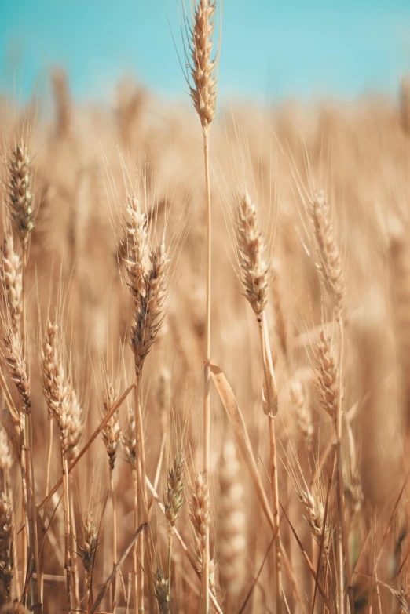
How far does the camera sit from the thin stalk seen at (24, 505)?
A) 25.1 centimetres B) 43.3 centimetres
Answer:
B)
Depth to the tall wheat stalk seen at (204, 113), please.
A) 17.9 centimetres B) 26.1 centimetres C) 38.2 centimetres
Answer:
C)
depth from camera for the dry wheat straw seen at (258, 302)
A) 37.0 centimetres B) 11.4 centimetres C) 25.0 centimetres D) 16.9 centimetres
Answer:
A)
